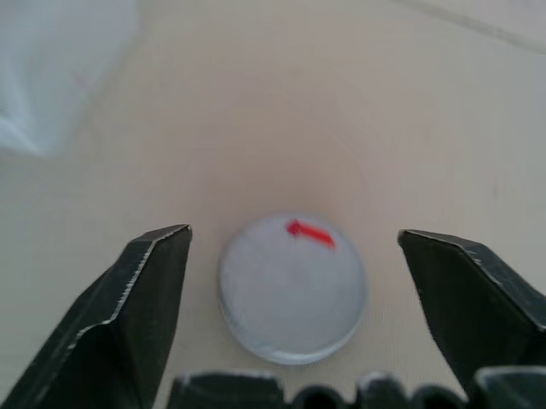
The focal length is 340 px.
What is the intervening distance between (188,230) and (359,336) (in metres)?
0.06

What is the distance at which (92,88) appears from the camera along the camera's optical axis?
6.61 inches

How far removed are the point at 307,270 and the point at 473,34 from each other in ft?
0.66

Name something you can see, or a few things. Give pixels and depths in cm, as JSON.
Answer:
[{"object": "flat grey cap", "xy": [293, 287], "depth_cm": 11.5}]

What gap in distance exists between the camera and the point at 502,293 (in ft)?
0.20

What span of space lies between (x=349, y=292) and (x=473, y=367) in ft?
0.16

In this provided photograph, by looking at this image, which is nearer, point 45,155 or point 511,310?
point 511,310

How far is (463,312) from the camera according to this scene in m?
0.07

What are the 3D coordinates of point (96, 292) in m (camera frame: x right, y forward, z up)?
(-0.032, 0.062, -0.016)

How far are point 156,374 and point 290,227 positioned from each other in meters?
0.07

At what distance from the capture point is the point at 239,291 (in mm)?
114

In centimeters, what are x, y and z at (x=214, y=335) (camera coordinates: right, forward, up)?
(-1.7, 10.6, -4.1)

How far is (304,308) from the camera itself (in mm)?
112

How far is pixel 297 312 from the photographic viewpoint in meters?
0.11

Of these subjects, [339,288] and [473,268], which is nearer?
[473,268]

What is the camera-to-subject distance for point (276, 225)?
0.420ft

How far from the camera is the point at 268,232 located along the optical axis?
0.13m

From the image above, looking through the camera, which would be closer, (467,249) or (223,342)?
(467,249)
